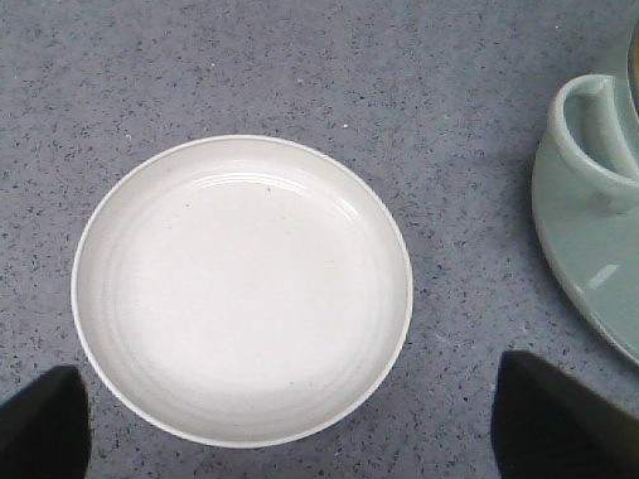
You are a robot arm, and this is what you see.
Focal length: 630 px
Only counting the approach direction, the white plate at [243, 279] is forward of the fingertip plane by 9.4 in.
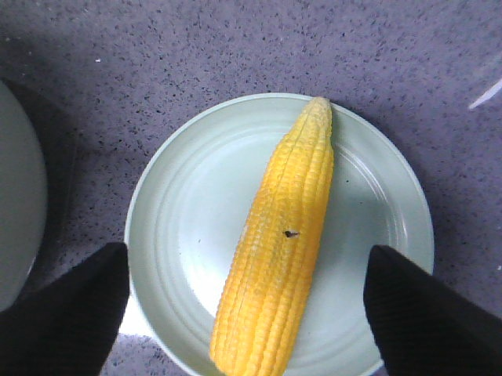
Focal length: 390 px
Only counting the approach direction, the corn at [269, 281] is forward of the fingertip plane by 3.3 in.
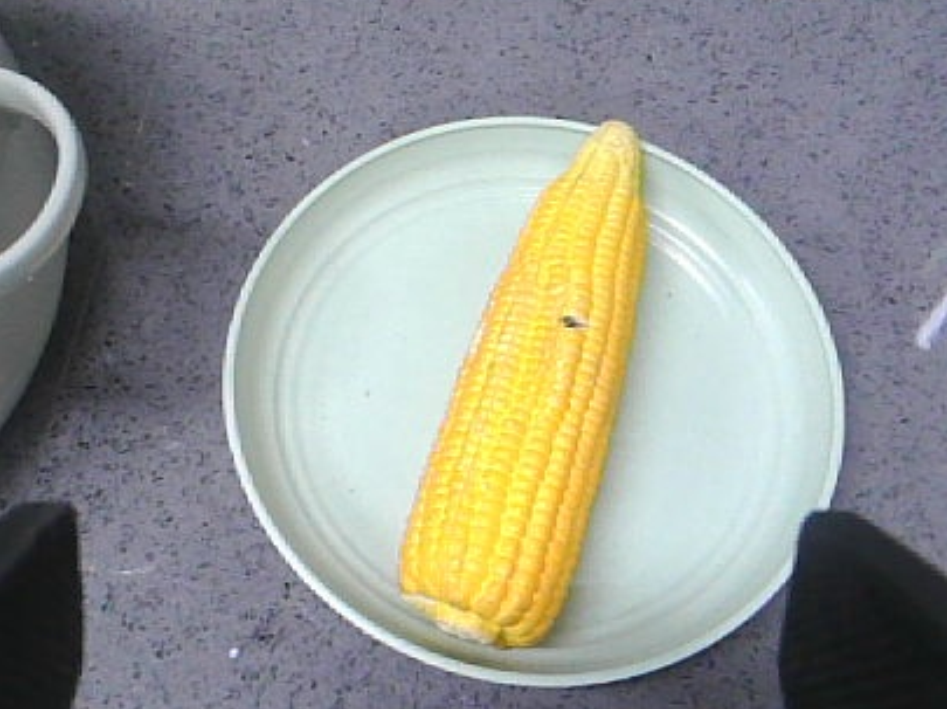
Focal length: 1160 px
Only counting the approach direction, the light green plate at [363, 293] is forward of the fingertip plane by 10.7 in.
